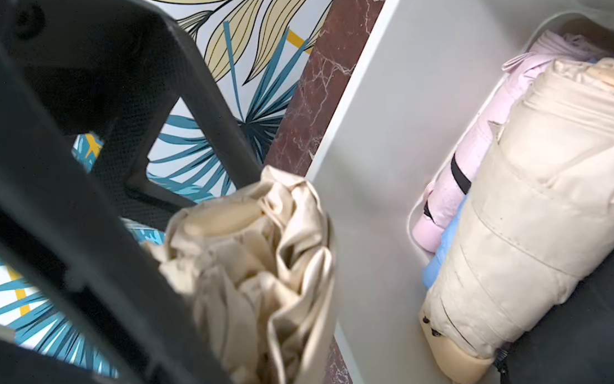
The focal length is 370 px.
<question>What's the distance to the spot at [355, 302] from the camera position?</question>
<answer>26.3 cm</answer>
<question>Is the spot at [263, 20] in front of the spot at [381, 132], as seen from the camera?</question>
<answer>No</answer>
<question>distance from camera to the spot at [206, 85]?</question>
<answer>11.4 cm</answer>
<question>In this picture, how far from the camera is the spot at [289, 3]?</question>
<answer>60.9 cm</answer>
